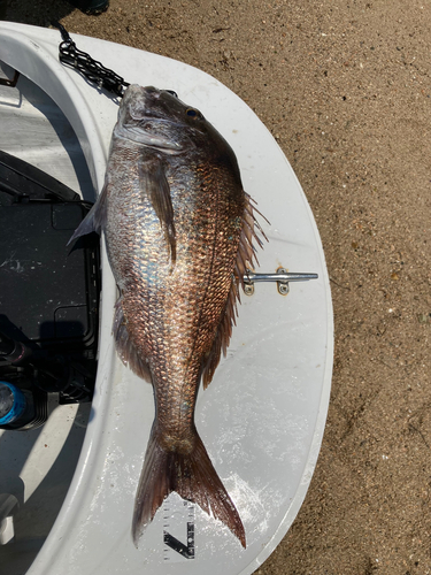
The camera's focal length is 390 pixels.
> Confirm or deny: the measuring ruler is wider than 6.8 centimetres.
no
> narrower than 1 centimetre, the black chain?
no
> Planning a pinch grasp on the whole fish: how wide is it?
19.7 centimetres
> Pick the farther one: the black chain or the measuring ruler.
the black chain
> So how far away from us is the whole fish in this picture?
54.8 centimetres
